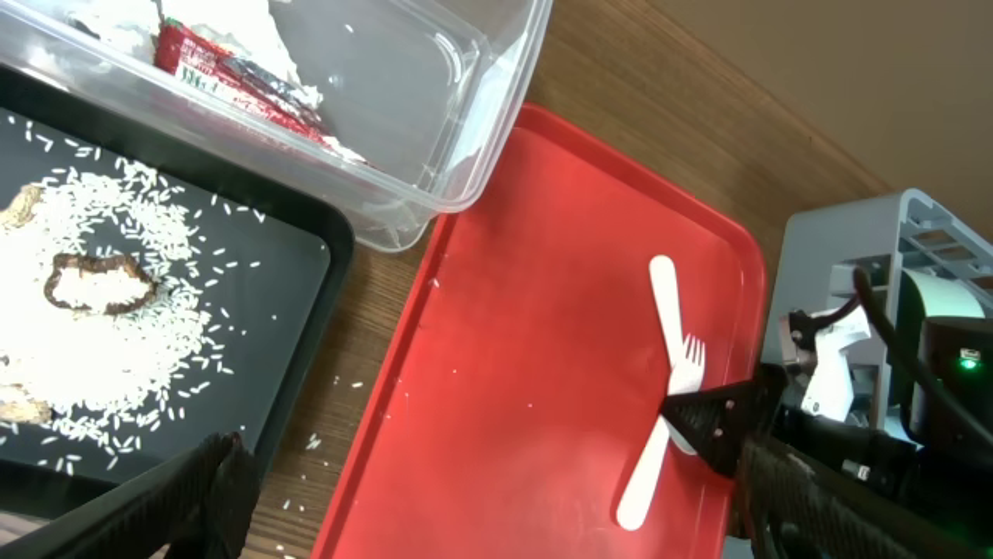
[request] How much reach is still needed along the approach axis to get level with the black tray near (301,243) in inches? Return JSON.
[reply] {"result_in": 8.8}
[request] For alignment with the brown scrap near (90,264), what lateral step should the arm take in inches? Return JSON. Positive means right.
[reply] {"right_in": -8.0}
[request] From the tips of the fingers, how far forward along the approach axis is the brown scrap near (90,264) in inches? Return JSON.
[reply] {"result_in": 6.2}
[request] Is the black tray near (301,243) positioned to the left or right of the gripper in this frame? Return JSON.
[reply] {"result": "left"}
